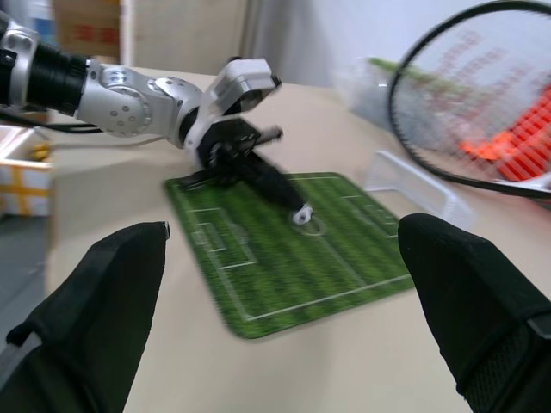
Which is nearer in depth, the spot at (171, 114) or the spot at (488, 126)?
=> The spot at (171, 114)
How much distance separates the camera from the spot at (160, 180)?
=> Approx. 0.343 meters
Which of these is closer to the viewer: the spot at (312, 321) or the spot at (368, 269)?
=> The spot at (312, 321)
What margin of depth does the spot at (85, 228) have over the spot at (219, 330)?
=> Approx. 0.056 meters
